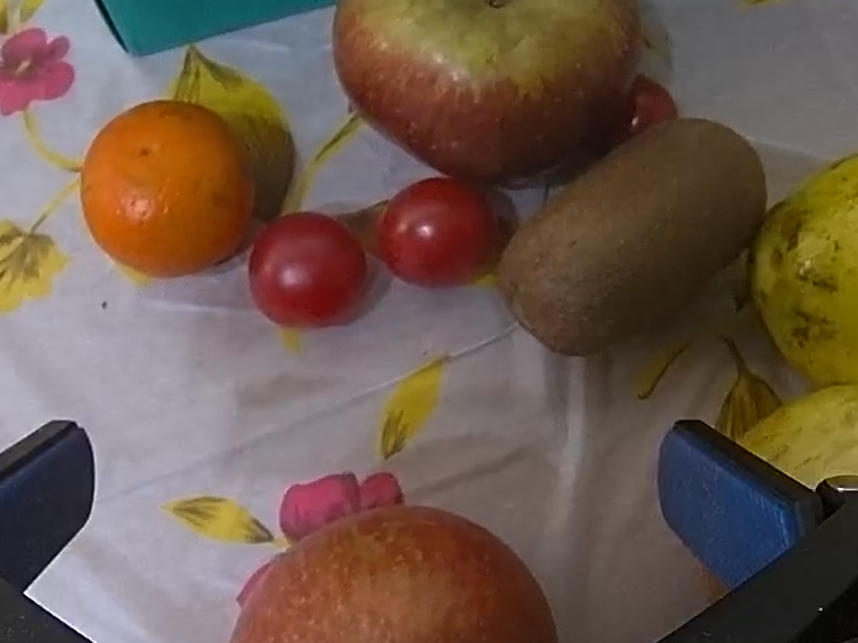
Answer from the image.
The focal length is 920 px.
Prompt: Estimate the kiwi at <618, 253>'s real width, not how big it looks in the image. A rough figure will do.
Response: 4 cm

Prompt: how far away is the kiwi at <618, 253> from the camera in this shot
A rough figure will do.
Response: 18 cm

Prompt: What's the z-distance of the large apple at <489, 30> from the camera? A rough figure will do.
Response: 19 cm

